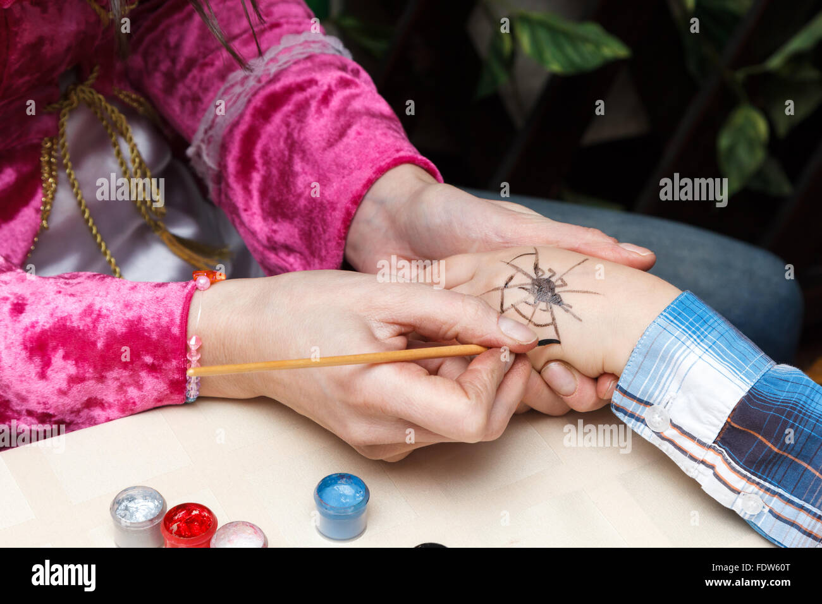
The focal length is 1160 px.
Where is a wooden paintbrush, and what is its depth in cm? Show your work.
Pixel: (341, 359)
Endpoints: (186, 374), (487, 349)
Apparent size = sqrt((487 - 186)^2 + (374 - 349)^2) = 302 px
Real size ≈ 14.1 cm
Distance = focal length * real size / apparent size = 1160 * 14.1 / 302 = 54.2 cm
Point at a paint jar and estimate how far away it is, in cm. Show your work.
Pixel: (341, 505)
Endpoints: (340, 539), (341, 473)
Apparent size = sqrt((341 - 340)^2 + (539 - 473)^2) = 66 px
Real size ≈ 3.0 cm
Distance = focal length * real size / apparent size = 1160 * 3.0 / 66 = 52.7 cm
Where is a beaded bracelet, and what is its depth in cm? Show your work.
Pixel: (196, 339)
Endpoints: (188, 402), (207, 270)
Apparent size = sqrt((207 - 188)^2 + (402 - 270)^2) = 133 px
Real size ≈ 6.8 cm
Distance = focal length * real size / apparent size = 1160 * 6.8 / 133 = 59.3 cm
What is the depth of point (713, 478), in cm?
55.9
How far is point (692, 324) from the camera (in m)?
0.581
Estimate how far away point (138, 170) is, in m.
0.700
